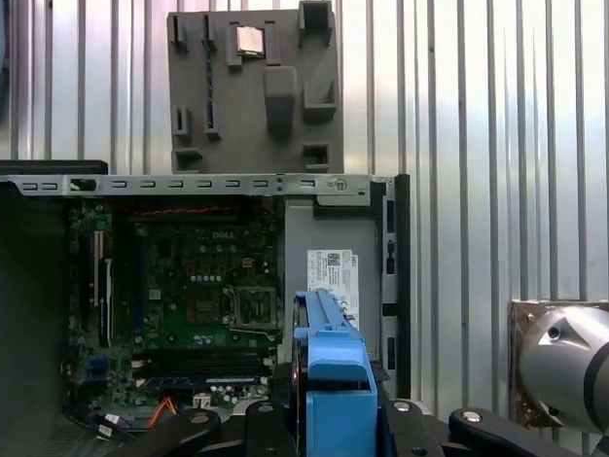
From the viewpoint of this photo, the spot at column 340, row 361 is 12.0 centimetres away.
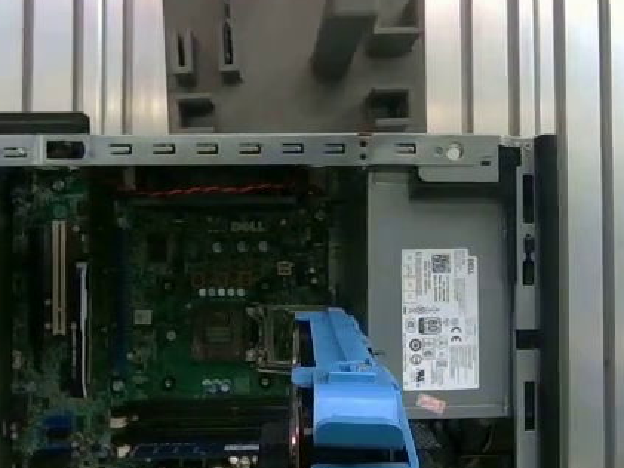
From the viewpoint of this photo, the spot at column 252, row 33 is 46.9 centimetres away.
